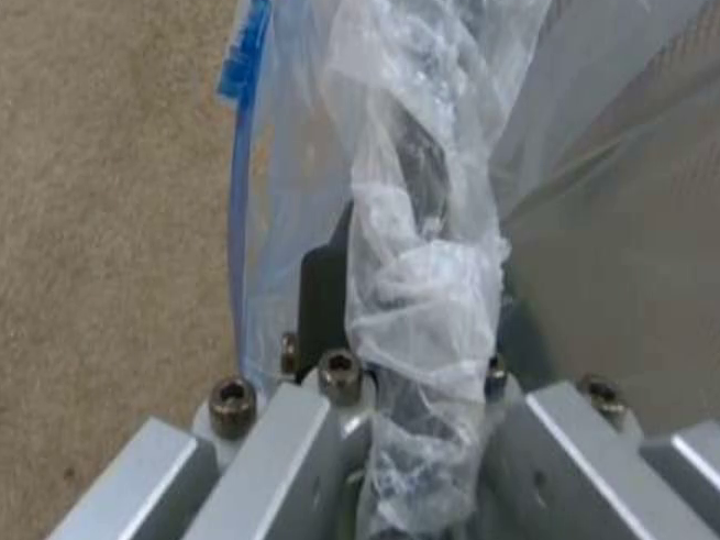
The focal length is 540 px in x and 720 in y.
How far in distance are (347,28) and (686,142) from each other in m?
0.173

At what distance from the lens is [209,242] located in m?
0.382

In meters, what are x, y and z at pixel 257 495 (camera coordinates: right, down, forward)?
(-0.014, 0.023, 0.072)

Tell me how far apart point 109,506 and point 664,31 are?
0.199m

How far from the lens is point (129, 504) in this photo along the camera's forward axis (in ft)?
0.233

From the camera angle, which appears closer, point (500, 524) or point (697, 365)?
point (500, 524)

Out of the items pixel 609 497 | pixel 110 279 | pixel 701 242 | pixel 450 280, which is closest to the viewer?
pixel 609 497

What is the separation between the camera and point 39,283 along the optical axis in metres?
0.349

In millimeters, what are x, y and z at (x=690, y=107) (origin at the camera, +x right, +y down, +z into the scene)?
(127, -47, 213)

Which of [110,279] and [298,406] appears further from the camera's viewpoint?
[110,279]

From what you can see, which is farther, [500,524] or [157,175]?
[157,175]

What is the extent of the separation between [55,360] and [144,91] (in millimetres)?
162

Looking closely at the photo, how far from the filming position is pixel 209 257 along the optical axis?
0.379m

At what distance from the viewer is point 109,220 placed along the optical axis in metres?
0.370

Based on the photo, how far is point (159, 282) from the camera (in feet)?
1.204

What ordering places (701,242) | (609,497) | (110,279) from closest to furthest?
(609,497)
(701,242)
(110,279)

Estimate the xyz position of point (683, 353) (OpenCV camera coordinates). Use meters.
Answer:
(0.144, 0.028, 0.251)

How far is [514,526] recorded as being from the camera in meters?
0.097

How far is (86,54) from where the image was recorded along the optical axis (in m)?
0.397

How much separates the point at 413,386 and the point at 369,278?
1.7 cm

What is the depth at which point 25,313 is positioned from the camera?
13.49 inches

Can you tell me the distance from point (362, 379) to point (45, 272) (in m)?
0.331

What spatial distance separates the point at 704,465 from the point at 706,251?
0.598 feet
